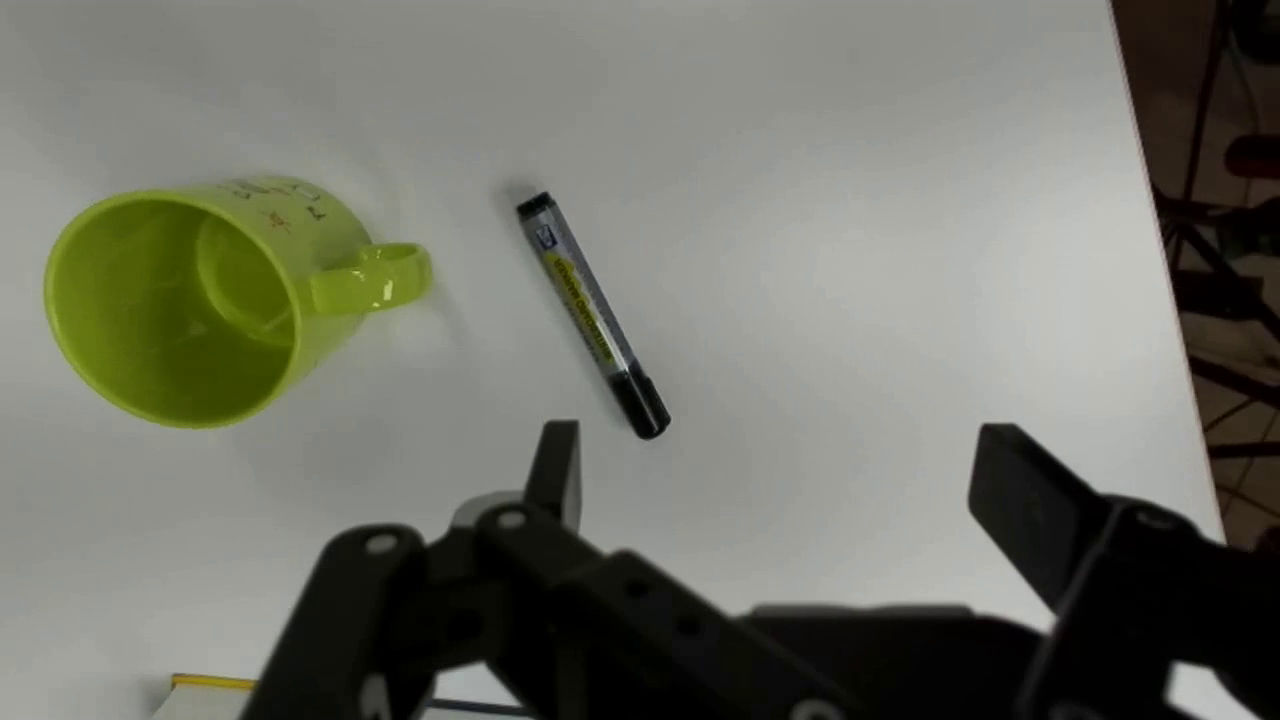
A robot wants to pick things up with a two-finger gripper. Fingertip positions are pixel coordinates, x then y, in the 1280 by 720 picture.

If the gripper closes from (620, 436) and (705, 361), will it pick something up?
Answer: No

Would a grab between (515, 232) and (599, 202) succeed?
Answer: No

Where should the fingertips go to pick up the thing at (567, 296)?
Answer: [[561, 336], [633, 299]]

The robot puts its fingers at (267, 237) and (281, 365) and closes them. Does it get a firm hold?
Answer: No

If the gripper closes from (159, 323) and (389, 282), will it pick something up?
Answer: No

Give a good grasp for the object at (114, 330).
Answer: [[268, 183], [279, 411]]

